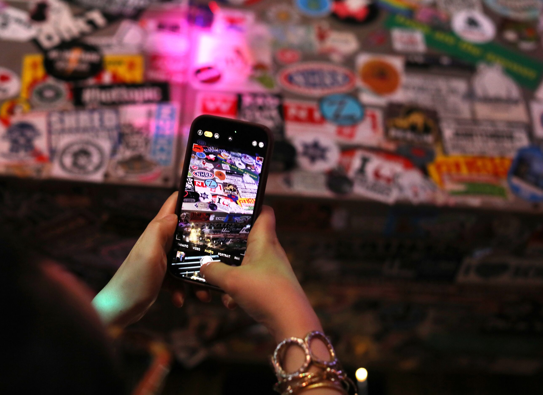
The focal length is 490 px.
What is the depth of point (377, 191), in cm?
53.6
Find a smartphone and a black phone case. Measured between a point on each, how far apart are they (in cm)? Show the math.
Smartphone: at (218, 193), depth ≈ 43.4 cm
Black phone case: at (185, 173), depth ≈ 42.7 cm
Gap in the image plane ≈ 3.3 cm
Depth gap = 43.4 - 42.7 = 0.7 cm
Straight-line distance = sqrt(gap in the image plane^2 + depth gap^2) = sqrt(3.3^2 + 0.7^2) = 3.4 cm
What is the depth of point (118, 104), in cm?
56.1
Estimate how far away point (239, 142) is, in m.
0.430
